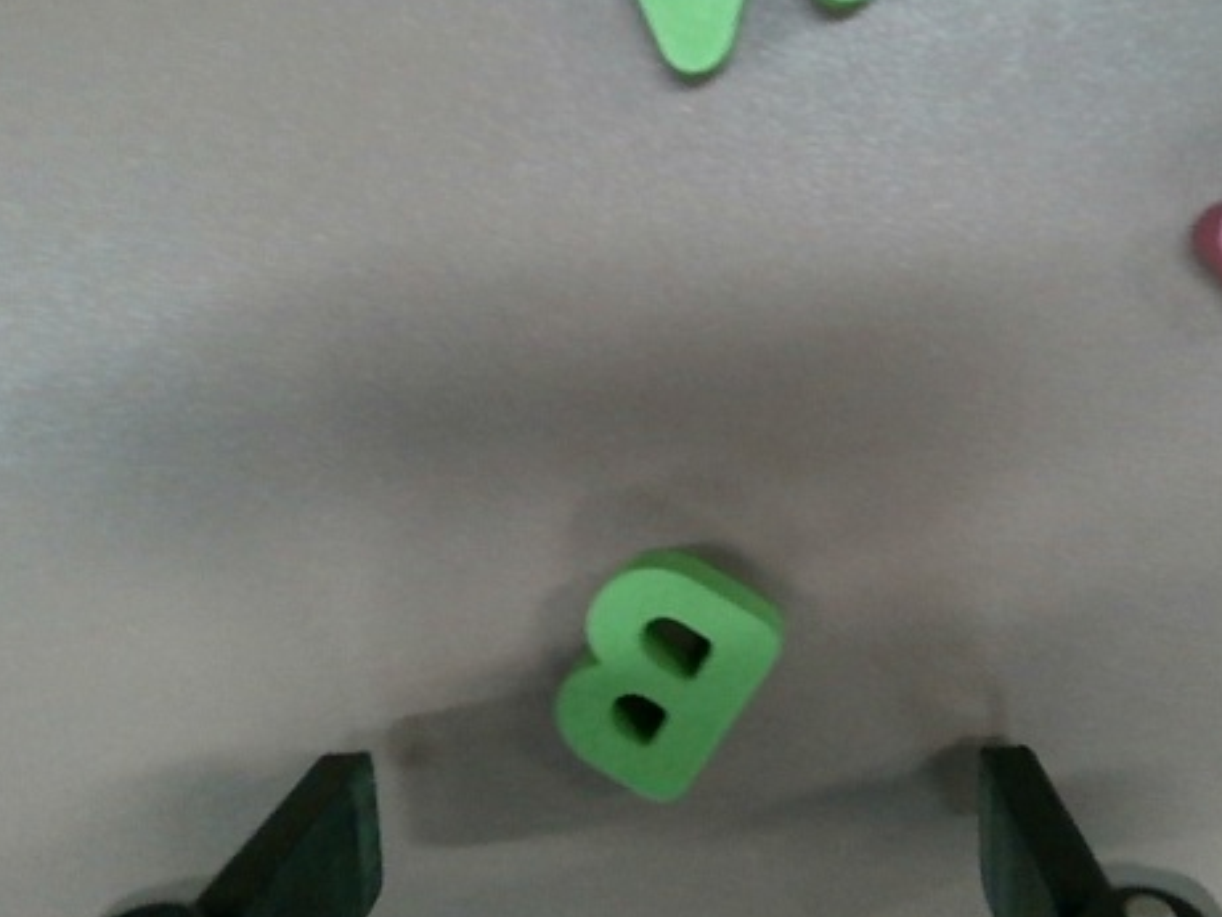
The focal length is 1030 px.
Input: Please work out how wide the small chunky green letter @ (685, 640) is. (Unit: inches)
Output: 0.9 in
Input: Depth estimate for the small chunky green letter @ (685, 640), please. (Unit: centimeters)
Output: 14.4 cm
